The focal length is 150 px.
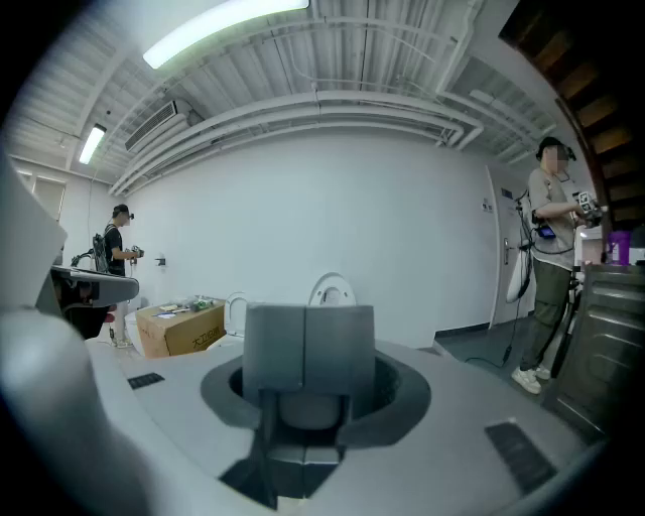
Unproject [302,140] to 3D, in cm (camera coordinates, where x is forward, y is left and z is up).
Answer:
(146.9, 18.3, 137.1)

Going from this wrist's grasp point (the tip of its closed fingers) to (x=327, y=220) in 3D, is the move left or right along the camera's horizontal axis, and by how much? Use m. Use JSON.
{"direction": "right", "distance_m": 0.084}

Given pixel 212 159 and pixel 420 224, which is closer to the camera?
pixel 420 224

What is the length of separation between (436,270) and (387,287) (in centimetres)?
57.0

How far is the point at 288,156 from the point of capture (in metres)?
1.482

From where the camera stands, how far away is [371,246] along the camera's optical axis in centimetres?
139.3

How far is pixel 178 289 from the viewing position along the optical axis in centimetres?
162.8

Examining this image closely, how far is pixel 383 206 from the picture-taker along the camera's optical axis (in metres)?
1.383

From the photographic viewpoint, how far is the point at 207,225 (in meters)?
1.574

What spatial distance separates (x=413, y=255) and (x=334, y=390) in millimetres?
1590

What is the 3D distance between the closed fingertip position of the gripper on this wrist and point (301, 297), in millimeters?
1395

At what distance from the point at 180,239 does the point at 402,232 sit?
267.4 centimetres

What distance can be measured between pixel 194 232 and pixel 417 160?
279.3 cm

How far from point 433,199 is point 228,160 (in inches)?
96.57

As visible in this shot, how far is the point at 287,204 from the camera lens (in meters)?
1.475

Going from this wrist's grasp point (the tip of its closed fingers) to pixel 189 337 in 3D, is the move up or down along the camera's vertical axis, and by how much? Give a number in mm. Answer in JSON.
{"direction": "down", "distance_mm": 579}

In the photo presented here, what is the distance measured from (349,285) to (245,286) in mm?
1067

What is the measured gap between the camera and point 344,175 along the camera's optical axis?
142.2 cm

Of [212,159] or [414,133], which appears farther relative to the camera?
[212,159]

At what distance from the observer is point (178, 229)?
5.332 feet

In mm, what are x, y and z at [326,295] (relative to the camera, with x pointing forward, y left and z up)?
(1347, -63, -315)

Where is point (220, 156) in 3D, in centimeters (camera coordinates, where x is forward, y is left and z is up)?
(157.3, 130.2, 137.6)

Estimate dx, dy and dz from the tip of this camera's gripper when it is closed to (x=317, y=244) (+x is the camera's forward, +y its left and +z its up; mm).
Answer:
(1336, 3, 209)

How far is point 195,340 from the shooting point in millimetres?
1003
